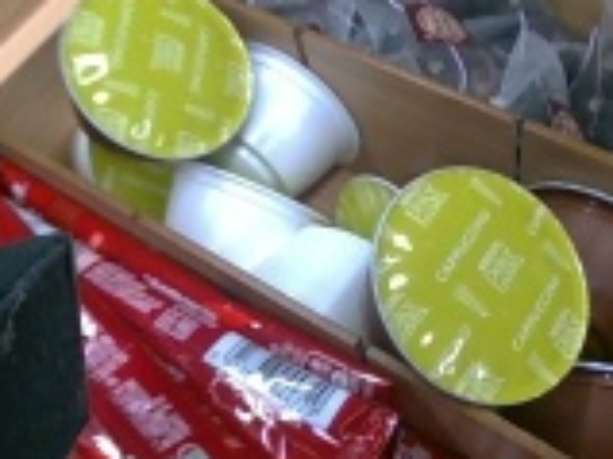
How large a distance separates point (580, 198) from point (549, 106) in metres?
0.032

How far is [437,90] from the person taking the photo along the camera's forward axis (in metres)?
0.219

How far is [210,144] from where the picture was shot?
23.1 centimetres

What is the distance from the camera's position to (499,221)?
18.6 centimetres

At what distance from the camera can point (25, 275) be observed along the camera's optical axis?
0.086 m

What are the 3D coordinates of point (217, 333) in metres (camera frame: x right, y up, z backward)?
(-0.020, -0.024, -0.199)

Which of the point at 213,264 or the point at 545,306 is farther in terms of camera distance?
the point at 213,264

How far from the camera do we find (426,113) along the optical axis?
0.229m

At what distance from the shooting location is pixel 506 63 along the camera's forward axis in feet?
0.795

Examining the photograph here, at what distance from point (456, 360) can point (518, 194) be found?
0.044 metres

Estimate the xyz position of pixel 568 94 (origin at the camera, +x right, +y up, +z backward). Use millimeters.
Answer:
(75, 39, -234)

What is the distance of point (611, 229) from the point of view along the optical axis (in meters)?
0.203

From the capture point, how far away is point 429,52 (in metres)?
0.238

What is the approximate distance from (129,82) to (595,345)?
0.137 metres

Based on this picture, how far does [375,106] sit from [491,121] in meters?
0.041

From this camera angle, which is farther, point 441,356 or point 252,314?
point 252,314

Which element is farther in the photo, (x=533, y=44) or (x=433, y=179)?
(x=533, y=44)

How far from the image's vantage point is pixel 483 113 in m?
0.214

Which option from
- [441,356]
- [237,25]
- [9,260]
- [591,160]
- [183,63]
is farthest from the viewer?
[237,25]

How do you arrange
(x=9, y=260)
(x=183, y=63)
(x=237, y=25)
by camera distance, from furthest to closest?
1. (x=237, y=25)
2. (x=183, y=63)
3. (x=9, y=260)

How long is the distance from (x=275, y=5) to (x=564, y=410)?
15.1 centimetres

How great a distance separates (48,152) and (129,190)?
3.1cm

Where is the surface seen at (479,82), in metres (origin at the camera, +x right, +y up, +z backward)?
(0.050, 0.042, -0.236)
